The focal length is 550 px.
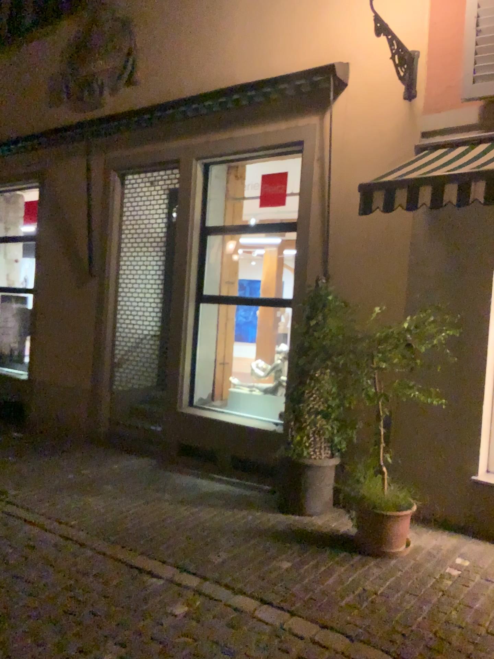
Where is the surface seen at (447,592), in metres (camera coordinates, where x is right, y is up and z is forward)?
(1.31, -1.75, 3.59)

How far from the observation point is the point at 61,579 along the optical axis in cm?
364

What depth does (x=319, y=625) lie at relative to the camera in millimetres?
3219

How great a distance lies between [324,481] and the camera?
4.24 meters

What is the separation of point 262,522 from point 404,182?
2.89 meters

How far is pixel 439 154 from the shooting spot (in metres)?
4.25

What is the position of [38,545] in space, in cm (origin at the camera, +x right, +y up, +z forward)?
(-156, -168, 416)

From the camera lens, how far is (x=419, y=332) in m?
3.93

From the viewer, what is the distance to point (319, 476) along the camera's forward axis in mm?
4238

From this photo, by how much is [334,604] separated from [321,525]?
35.8 inches

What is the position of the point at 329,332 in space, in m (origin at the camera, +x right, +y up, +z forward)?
(0.67, -0.08, 4.43)

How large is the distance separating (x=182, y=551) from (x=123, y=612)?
89 centimetres

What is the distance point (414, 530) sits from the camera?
15.6ft

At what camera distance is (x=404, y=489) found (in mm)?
4320

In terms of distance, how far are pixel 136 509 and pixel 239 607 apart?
1772mm

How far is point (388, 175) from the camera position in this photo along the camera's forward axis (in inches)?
159
